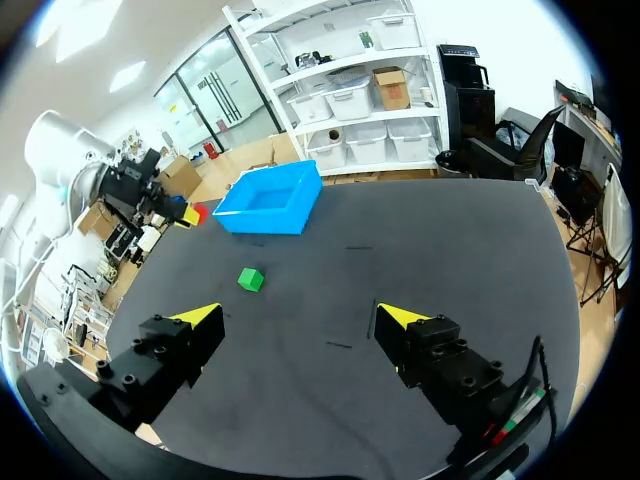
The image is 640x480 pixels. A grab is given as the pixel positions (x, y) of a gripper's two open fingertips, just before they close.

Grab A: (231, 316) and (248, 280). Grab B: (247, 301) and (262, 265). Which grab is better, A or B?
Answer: B

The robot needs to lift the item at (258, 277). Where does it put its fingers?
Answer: [[240, 298], [266, 266]]

